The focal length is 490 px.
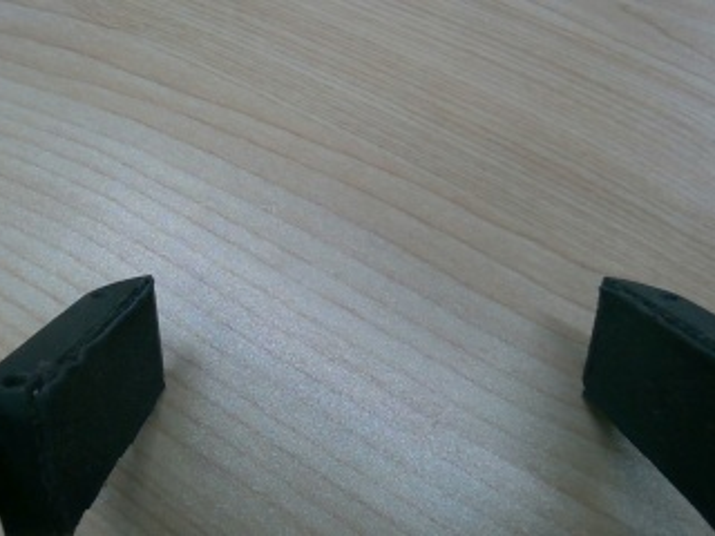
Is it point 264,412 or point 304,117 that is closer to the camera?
point 264,412

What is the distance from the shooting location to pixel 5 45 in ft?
0.46

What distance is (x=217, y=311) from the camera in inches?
4.15

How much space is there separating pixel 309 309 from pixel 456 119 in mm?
68

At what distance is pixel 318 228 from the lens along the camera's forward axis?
0.12m

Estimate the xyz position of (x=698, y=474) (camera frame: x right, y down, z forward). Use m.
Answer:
(0.045, 0.027, 0.066)

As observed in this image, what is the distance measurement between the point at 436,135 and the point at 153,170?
0.246 feet

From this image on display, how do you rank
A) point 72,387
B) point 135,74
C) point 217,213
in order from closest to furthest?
point 72,387 → point 217,213 → point 135,74

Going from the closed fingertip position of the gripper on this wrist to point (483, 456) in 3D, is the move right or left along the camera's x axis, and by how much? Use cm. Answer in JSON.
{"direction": "right", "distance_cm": 2.2}

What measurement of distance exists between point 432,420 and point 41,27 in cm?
16.3

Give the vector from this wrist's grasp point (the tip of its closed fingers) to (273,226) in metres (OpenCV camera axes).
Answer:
(-0.022, -0.016, 0.003)

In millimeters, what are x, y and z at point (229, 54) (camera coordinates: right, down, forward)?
(-38, -64, 143)

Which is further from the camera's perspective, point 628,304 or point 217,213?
point 217,213

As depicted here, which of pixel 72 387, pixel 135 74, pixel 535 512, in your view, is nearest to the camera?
pixel 72 387

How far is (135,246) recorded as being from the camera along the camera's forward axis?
0.367 feet

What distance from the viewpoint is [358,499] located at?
0.09 meters

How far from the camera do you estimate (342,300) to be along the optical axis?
0.354 ft

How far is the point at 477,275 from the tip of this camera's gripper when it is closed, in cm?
2.5

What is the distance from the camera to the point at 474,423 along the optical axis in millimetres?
97

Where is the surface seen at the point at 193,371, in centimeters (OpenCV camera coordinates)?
(-3.4, 2.2, 9.9)

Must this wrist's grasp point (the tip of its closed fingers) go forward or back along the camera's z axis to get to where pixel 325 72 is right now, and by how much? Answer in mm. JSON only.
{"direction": "forward", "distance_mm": 28}

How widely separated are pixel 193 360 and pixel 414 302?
4.9 cm

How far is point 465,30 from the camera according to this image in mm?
151

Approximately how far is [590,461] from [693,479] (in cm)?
3.0

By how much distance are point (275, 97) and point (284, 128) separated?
12 mm

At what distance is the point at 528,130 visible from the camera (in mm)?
133

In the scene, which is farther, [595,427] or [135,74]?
[135,74]
